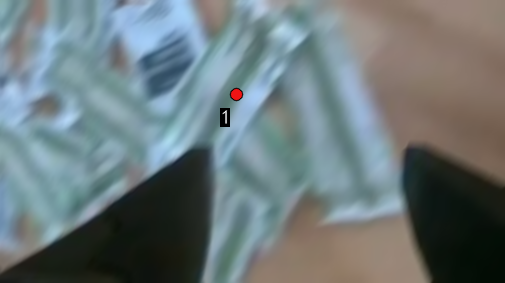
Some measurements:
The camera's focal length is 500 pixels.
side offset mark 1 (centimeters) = left: 2
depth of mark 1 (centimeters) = 20
